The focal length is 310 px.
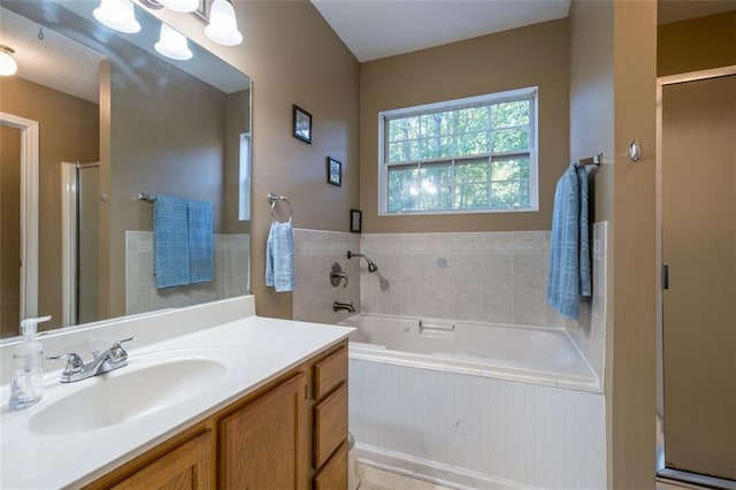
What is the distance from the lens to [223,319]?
4.63 ft

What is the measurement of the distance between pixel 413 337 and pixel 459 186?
1332 mm

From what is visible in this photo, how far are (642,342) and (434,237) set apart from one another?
5.22ft

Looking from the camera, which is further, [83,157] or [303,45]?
[303,45]

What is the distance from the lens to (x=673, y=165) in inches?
71.9

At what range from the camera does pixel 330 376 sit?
1.14 m

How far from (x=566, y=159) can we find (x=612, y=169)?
1.15 m

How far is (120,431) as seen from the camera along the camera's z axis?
58 centimetres

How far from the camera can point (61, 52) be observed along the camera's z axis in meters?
0.92

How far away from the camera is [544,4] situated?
2.16 m

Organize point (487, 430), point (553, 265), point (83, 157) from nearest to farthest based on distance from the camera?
point (83, 157) < point (487, 430) < point (553, 265)

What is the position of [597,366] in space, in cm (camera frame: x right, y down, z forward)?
(109, 58, 149)

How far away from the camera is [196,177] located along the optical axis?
1.39 meters

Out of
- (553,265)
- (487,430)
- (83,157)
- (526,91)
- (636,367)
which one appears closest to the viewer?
(83,157)

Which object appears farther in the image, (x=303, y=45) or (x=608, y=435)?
(x=303, y=45)

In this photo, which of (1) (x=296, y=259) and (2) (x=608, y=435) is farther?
(1) (x=296, y=259)

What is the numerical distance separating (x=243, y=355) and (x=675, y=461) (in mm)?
2422

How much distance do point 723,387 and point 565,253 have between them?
1168 mm

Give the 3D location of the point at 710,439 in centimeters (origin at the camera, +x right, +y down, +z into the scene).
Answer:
(189, 108, 173)

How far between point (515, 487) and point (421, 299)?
1.40 m

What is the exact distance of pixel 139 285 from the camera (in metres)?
1.13

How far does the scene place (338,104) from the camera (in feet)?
8.28

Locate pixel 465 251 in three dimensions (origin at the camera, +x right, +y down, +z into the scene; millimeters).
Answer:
(793, 52, 2553)
